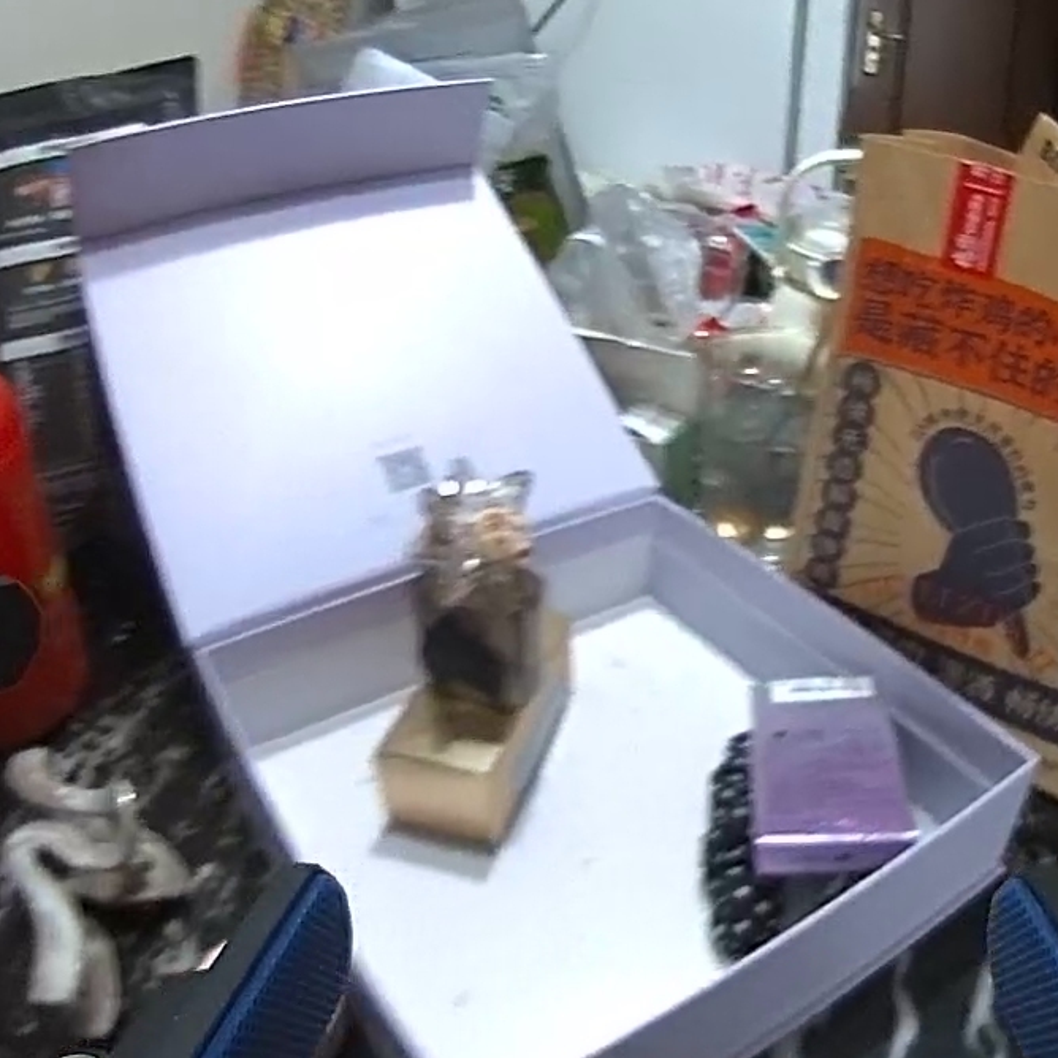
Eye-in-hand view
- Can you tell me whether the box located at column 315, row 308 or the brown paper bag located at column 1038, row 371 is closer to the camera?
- the brown paper bag
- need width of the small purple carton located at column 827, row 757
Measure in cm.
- 5 cm
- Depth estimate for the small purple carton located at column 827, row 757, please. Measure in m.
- 0.32 m
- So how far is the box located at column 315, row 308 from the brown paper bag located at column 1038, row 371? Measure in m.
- 0.31 m
